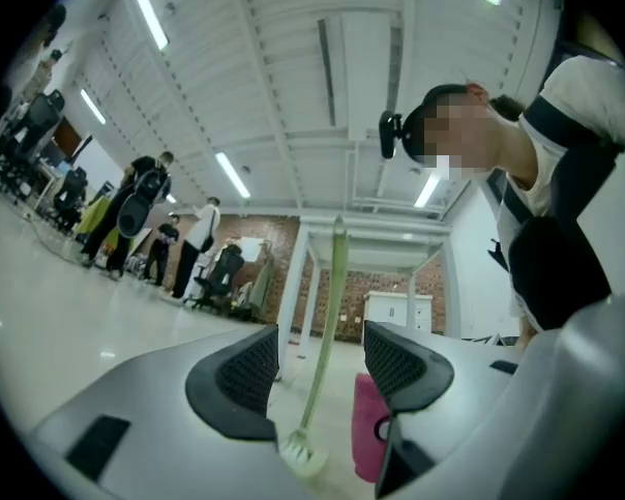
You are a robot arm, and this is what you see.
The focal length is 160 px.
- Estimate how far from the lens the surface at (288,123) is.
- 7.1 feet
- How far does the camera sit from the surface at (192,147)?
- 8.9 feet
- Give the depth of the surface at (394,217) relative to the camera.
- 10.5 feet
